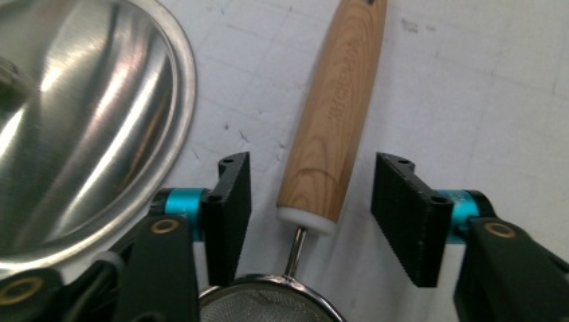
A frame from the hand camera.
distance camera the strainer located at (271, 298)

The depth is 0.085 meters.

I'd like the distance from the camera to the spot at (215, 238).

The spot at (215, 238) sits about 0.069 meters away.

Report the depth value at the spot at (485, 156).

0.114 meters from the camera.

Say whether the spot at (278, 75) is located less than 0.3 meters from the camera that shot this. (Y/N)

Y

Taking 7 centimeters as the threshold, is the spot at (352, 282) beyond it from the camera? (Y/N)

Y

